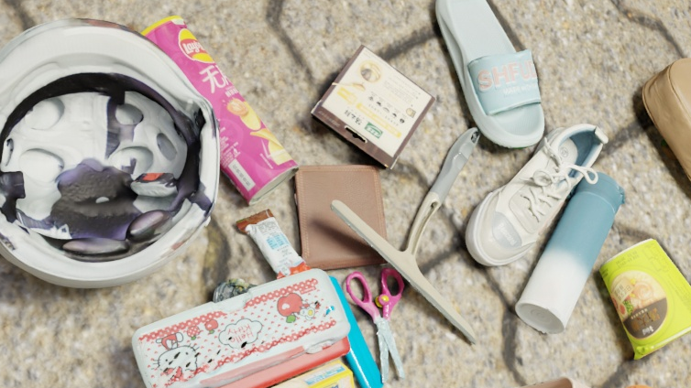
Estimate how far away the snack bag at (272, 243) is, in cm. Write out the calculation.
Edge pixels: (250, 215), (290, 275)
Real size parallel to the image plane: about 7.8 cm
Size in the image = sqrt((290 - 250)^2 + (275 - 215)^2) = 72 px
Focal length: about 840 px
Distance = focal length * real size / size in the image = 840 * 7.8 / 72 = 91.0 cm
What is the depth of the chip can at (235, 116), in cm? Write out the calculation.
Edge pixels: (148, 26), (276, 186)
Real size parallel to the image plane: about 22.3 cm
Size in the image = sqrt((276 - 148)^2 + (186 - 26)^2) = 205 px
Distance = focal length * real size / size in the image = 840 * 22.3 / 205 = 91.4 cm
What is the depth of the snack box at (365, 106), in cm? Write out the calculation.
Edge pixels: (335, 78), (412, 134)
Real size parallel to the image plane: about 11.3 cm
Size in the image = sqrt((412 - 335)^2 + (134 - 78)^2) = 95 px
Distance = focal length * real size / size in the image = 840 * 11.3 / 95 = 99.9 cm
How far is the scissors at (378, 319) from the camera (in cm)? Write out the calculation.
Edge pixels: (392, 269), (400, 379)
Real size parallel to the image plane: about 12.2 cm
Size in the image = sqrt((400 - 392)^2 + (379 - 269)^2) = 110 px
Distance = focal length * real size / size in the image = 840 * 12.2 / 110 = 93.2 cm
